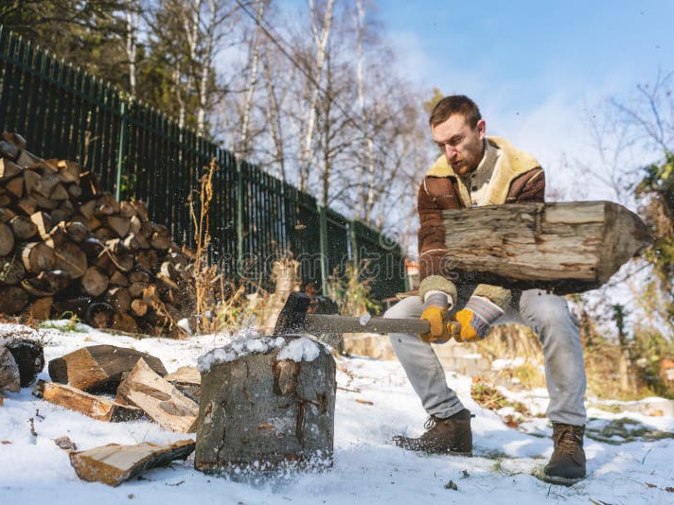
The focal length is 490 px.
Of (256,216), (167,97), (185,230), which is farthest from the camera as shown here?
(167,97)

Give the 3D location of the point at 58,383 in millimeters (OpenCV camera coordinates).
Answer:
(-1220, 574, 2140)

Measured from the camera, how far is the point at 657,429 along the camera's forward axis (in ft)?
13.3

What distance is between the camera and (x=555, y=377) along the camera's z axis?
7.37 feet

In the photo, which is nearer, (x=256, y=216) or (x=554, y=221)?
(x=554, y=221)

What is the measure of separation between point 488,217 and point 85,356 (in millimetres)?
1917

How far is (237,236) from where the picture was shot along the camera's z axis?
6.06 metres

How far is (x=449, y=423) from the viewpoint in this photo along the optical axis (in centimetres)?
255

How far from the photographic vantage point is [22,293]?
367 centimetres

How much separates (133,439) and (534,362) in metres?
5.23

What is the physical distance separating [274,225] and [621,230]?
17.9 feet

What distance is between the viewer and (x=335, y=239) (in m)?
8.55

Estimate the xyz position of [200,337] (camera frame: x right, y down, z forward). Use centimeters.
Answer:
(-114, 71, 409)

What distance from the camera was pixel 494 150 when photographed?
2633 mm

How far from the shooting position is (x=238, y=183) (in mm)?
6240

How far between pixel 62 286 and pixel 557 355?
3542 millimetres

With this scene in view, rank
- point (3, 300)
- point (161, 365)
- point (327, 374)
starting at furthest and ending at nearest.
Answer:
point (3, 300) → point (161, 365) → point (327, 374)

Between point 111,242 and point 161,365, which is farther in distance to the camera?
point 111,242

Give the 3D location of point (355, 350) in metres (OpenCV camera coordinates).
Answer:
(0.22, 1.15, 5.81)

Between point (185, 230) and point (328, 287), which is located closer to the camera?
point (185, 230)

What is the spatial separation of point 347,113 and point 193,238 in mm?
11477

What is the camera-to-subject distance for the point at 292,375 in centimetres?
167

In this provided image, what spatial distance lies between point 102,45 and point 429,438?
1268 centimetres
